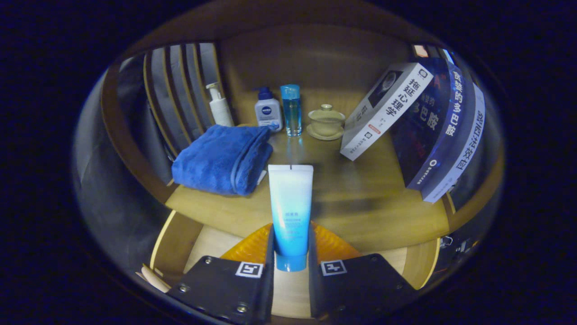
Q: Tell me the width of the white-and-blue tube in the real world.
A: 3.2 centimeters.
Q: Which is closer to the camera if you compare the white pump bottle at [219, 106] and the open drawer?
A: The open drawer.
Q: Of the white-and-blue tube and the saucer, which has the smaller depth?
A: The white-and-blue tube.
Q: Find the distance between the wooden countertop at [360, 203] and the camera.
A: 19.5 centimeters.
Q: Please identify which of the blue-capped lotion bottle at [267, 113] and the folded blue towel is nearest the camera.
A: The folded blue towel.
